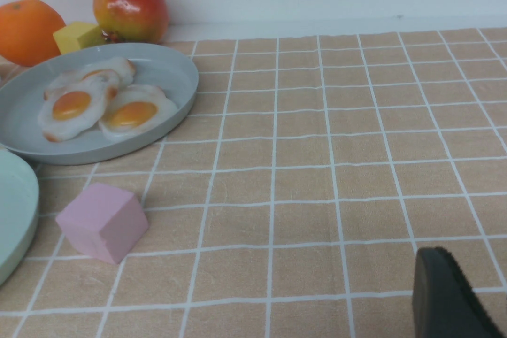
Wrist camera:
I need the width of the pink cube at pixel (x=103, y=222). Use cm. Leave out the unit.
5.3
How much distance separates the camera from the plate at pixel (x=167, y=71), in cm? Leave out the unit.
45.2
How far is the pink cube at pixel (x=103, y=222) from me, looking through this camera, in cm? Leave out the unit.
25.9
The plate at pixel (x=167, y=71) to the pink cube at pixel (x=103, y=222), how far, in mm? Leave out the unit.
239
